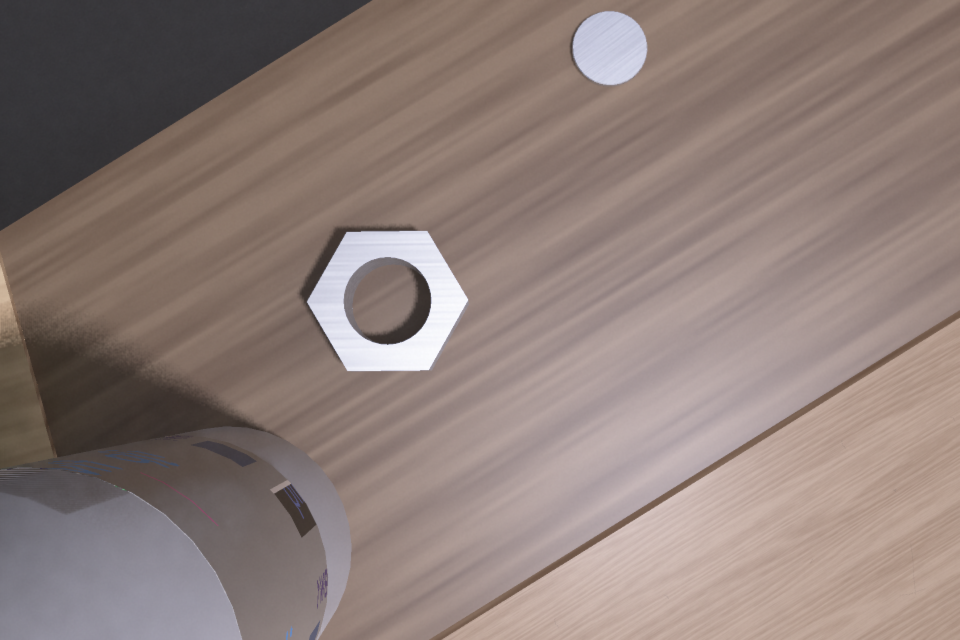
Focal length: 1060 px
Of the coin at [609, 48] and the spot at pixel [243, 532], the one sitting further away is the coin at [609, 48].
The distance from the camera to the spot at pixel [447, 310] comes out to 0.244 m.
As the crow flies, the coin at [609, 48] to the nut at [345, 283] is 0.088 m.
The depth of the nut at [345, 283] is 0.244 m.
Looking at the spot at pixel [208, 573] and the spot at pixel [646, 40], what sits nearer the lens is the spot at pixel [208, 573].
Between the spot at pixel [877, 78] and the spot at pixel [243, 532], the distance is 0.191 m.
